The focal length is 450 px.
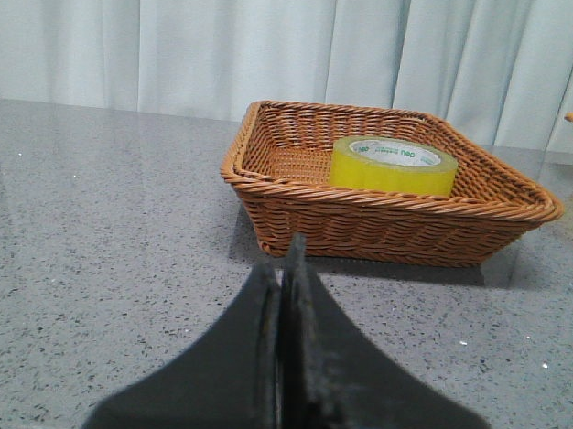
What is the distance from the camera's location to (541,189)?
0.336 metres

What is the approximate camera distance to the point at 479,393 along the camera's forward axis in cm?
23.3

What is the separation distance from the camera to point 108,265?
0.311 m

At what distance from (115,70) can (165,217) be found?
461mm

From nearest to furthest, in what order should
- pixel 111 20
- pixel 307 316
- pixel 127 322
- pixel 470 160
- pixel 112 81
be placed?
pixel 307 316
pixel 127 322
pixel 470 160
pixel 111 20
pixel 112 81

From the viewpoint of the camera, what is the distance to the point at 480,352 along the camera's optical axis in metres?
0.263

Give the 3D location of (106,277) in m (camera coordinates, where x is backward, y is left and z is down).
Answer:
(-0.297, 0.117, 0.041)

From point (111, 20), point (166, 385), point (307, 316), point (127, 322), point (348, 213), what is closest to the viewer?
point (166, 385)

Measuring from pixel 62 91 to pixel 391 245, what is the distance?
0.668 meters

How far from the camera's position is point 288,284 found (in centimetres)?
10.6

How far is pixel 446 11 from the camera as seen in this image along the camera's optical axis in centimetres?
69.7

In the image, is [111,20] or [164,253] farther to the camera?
[111,20]

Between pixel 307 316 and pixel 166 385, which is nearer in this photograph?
pixel 166 385

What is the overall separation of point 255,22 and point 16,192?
459 mm

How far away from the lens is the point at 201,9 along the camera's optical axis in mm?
701

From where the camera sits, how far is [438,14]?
697mm

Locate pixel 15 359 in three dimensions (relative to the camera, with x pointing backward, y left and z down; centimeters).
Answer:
(-22.5, 13.3, 7.0)

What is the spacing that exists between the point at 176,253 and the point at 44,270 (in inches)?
3.34

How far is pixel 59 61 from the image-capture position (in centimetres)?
73.8

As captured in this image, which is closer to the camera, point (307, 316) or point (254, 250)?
point (307, 316)

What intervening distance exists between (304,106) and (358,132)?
0.080 meters

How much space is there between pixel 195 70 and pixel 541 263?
1.925 feet

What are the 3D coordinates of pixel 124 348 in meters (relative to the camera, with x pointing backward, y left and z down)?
(-0.238, 0.084, 0.070)
